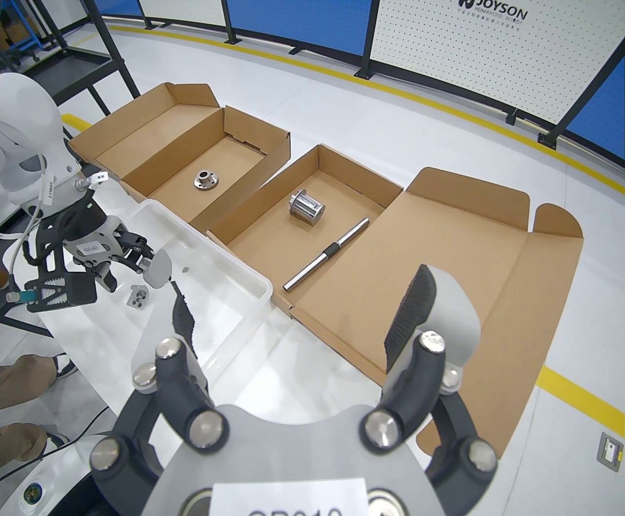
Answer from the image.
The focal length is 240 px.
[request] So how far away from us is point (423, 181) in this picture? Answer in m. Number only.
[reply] 0.406
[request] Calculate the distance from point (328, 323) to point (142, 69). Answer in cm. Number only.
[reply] 218.7
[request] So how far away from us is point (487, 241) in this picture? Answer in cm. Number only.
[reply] 35.2
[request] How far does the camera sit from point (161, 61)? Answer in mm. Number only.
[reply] 1551
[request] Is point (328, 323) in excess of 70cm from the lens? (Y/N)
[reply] N
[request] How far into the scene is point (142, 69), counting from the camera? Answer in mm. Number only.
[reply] 1508
